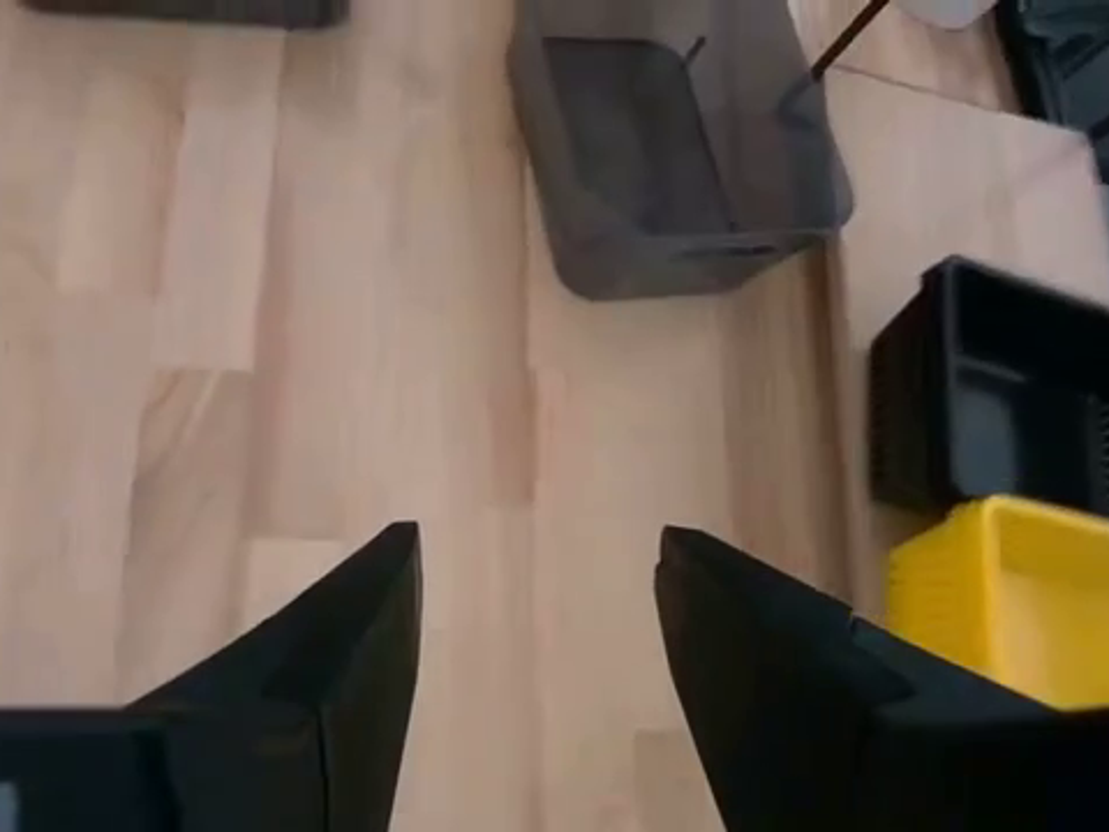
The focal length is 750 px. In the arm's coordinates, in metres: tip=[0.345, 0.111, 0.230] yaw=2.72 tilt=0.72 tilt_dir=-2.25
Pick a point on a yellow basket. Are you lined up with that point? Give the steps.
Yellow basket: pixel (1061, 599)
Spot straight below the gripper: (385, 633)
Gap right in the picture ≈ 0.321 m
Gap up in the picture ≈ 0.017 m
Picture right, in the arm's axes = (cos(yaw), sin(yaw)) = (cos(2.72), sin(2.72)) = (-0.912, 0.409)
Picture up, in the arm's axes = (-sin(yaw), cos(yaw)) = (-0.409, -0.912)
Move = gap right * picture right + gap up * picture up = 0.321 * (-0.912, 0.409) + 0.017 * (-0.409, -0.912) = (-0.300, 0.116) m
Goal = tip + move = (0.345, 0.111) + (-0.300, 0.116) = (0.045, 0.227) m
Distance to move = sqrt((-0.300)^2 + 0.116^2) = 0.322 m
Lined up (within 0.02 m)? 0.322 >= 0.02, so no
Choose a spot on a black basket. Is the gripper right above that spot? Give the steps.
Black basket: pixel (1040, 400)
Spot straight below the gripper: (385, 633)
Gap right in the picture ≈ 0.343 m
Gap up in the picture ≈ 0.123 m
Picture right, in the arm's axes = (cos(yaw), sin(yaw)) = (cos(2.72), sin(2.72)) = (-0.912, 0.409)
Picture up, in the arm's axes = (-sin(yaw), cos(yaw)) = (-0.409, -0.912)
Move = gap right * picture right + gap up * picture up = 0.343 * (-0.912, 0.409) + 0.123 * (-0.409, -0.912) = (-0.363, 0.028) m
Goal = tip + move = (0.345, 0.111) + (-0.363, 0.028) = (-0.018, 0.139) m
Distance to move = sqrt((-0.363)^2 + 0.028^2) = 0.364 m
Lined up (within 0.02 m)? 0.364 >= 0.02, so no
